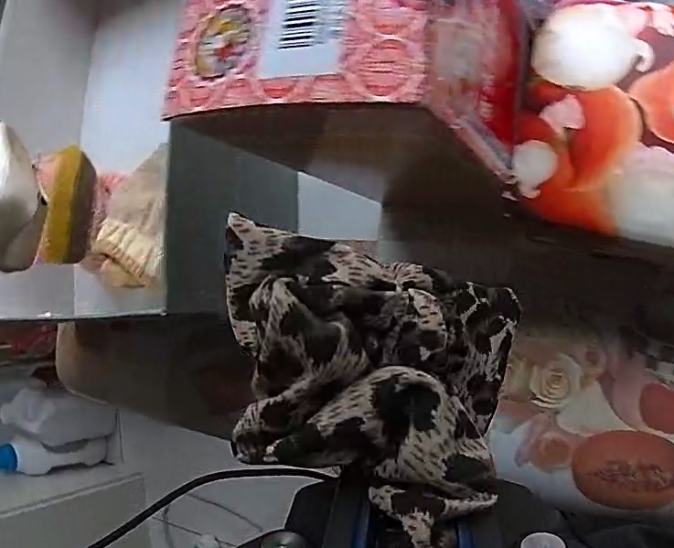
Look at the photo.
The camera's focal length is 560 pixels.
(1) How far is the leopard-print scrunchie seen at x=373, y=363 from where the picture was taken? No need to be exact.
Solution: about 10 cm
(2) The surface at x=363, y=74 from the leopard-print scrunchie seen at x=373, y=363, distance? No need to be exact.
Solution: about 6 cm
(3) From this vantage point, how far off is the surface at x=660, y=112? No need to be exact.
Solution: about 16 cm
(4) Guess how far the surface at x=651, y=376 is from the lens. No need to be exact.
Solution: about 21 cm
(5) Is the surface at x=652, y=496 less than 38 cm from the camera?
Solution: yes
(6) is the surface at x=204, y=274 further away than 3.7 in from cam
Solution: yes
